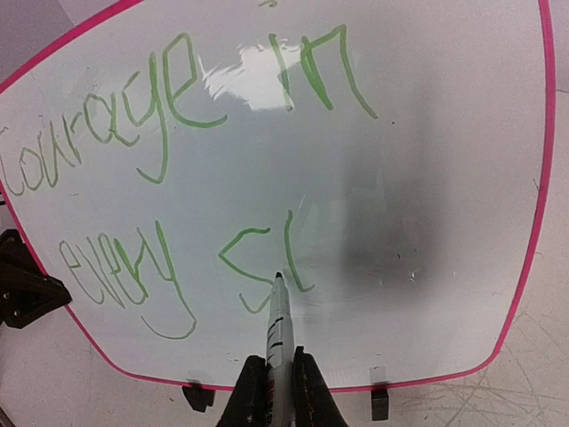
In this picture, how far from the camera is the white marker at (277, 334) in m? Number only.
0.104

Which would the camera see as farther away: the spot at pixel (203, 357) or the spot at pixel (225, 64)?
spot at pixel (203, 357)

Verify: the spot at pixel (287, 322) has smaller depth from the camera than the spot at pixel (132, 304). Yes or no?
yes

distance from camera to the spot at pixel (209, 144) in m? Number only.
0.134

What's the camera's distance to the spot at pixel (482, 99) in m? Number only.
0.103

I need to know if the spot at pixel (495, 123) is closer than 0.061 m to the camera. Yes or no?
no

